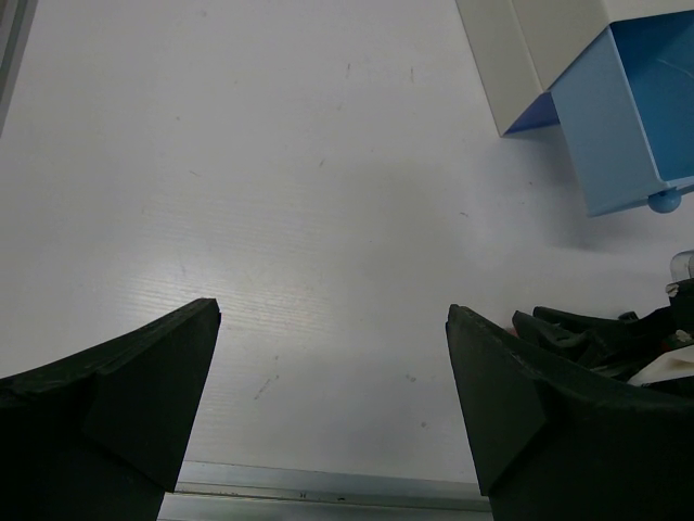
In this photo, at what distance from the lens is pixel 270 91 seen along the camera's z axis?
1.340 ft

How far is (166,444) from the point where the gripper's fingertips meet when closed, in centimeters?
6.4

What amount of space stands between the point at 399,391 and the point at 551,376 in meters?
0.297

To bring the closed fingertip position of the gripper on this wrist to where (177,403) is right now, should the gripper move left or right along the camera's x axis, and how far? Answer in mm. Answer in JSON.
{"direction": "left", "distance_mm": 41}

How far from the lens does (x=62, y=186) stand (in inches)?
14.73

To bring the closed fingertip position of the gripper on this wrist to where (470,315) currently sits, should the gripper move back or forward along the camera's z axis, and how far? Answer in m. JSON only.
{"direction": "back", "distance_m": 0.023}

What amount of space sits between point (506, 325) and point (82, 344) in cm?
36.7

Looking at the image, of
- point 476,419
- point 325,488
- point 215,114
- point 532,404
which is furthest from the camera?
point 215,114

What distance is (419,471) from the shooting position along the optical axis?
0.356 metres

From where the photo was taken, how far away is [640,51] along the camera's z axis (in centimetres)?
31.5

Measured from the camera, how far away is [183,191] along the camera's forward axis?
0.383 metres

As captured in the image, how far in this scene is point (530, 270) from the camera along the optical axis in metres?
0.397

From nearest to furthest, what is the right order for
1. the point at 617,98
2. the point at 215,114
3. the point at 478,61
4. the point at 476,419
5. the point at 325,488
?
the point at 476,419
the point at 617,98
the point at 325,488
the point at 215,114
the point at 478,61

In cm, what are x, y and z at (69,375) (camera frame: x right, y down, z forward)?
(-5.2, 2.1, 8.0)

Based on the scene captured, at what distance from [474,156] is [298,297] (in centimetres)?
21.7

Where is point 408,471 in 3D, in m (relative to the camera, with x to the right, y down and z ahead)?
(0.051, 0.174, 0.355)

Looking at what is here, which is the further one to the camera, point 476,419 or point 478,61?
point 478,61

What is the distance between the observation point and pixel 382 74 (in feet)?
1.386

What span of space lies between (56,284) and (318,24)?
34.6 centimetres

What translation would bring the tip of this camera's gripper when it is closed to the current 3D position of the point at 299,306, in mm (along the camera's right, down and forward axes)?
(-35, 20, 223)

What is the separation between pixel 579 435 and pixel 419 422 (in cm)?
31.9

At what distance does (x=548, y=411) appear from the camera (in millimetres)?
75

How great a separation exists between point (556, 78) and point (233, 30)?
0.302 m

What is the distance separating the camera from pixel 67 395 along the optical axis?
0.235ft

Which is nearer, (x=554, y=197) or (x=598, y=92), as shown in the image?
(x=598, y=92)

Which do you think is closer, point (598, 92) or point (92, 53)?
point (598, 92)

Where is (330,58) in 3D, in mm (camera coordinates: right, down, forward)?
(-17, -205, 421)
